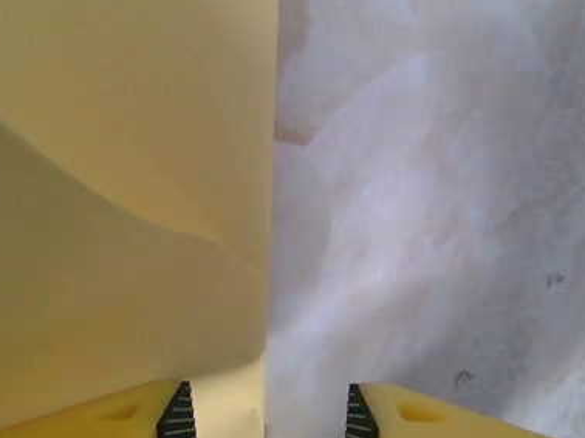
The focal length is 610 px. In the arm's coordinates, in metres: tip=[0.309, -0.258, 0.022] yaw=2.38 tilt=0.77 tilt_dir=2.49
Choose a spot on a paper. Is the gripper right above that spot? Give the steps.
Paper: pixel (27, 34)
Going straight down, the gripper lands at: (226, 380)
Offset right in the image ≈ -0.026 m
Offset up in the image ≈ 0.057 m
Image right, in the arm's axes = (cos(yaw), sin(yaw)) = (cos(2.38), sin(2.38)) = (-0.724, 0.690)
Image up, in the arm's axes = (-sin(yaw), cos(yaw)) = (-0.690, -0.724)
Move = offset right × image right + offset up × image up = -0.026 × (-0.724, 0.690) + 0.057 × (-0.690, -0.724) = (-0.021, -0.059) m
Target = tip + move = (0.309, -0.258) + (-0.021, -0.059) = (0.288, -0.317) m
Distance to move = √((-0.021)² + (-0.059)²) = 0.063 m
Lined up (within 0.02 m)? 0.063 ≥ 0.02, so no
